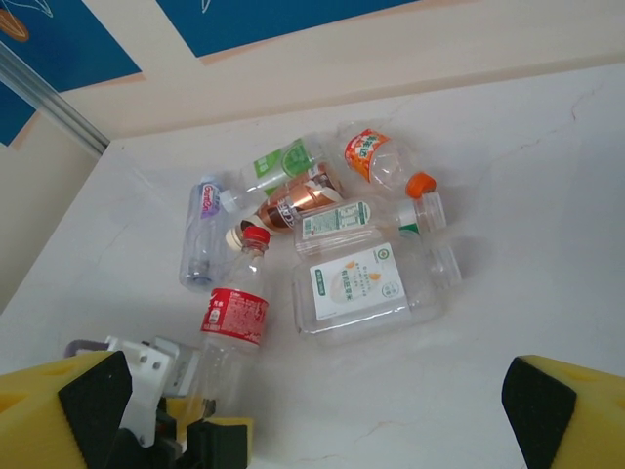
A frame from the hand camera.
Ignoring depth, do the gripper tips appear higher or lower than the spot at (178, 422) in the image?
Higher
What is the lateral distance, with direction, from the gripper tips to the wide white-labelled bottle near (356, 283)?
Right: 4.1 centimeters
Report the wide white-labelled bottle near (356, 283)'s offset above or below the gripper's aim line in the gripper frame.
Down: 13.8 centimeters
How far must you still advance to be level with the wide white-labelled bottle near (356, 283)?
24.3 centimeters
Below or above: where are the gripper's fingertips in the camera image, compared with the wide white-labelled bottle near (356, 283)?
Below
